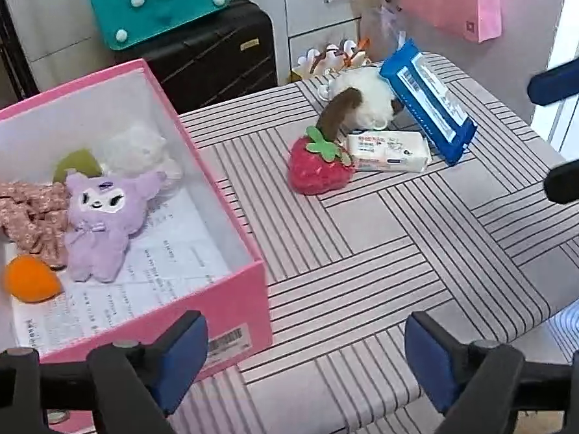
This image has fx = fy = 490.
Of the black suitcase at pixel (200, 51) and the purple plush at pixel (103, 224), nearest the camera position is the purple plush.
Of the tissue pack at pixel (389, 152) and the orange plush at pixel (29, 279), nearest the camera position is the orange plush.
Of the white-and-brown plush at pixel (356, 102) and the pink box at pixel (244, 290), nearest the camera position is the pink box.
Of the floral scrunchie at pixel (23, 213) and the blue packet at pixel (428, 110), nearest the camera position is the floral scrunchie.
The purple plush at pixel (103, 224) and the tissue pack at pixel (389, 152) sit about 27.8 centimeters from each other.
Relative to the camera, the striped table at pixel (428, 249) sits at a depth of 41.6 centimeters.
